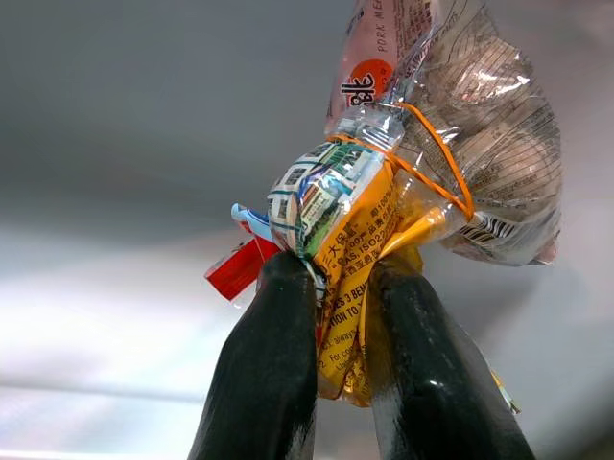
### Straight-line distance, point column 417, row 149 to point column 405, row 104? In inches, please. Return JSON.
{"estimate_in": 0.4}

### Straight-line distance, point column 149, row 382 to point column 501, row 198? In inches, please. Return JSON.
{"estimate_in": 5.9}

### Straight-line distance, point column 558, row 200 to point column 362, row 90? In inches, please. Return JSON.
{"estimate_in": 2.3}

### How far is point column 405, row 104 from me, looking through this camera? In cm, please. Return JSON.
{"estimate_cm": 9.1}

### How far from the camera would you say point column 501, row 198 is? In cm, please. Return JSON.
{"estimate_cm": 9.2}

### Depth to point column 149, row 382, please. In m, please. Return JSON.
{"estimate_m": 0.161}

